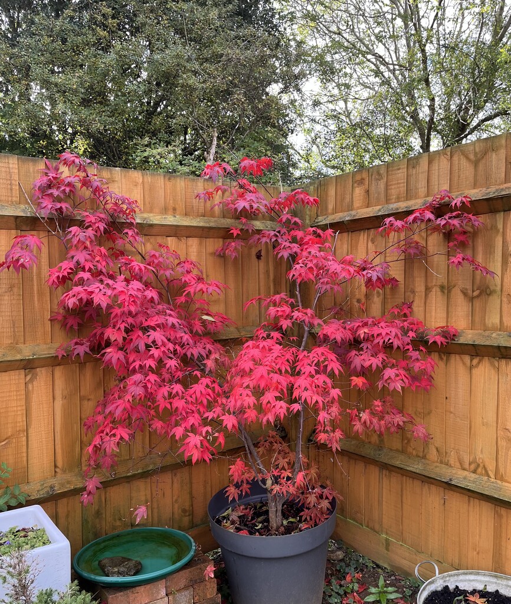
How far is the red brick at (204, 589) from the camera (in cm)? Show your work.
Edges: (193, 594), (216, 586)
Real size ≈ 12.4 cm
Size in the image = sqrt((216 - 193)^2 + (594 - 586)^2) = 24 px
Focal length ≈ 450 px
Distance = focal length * real size / size in the image = 450 * 12.4 / 24 = 232.5 cm
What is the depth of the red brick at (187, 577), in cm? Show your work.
Edges: (166, 593), (211, 561)
Real size ≈ 27.5 cm
Size in the image = sqrt((211 - 166)^2 + (593 - 561)^2) = 55 px
Distance = focal length * real size / size in the image = 450 * 27.5 / 55 = 225.0 cm
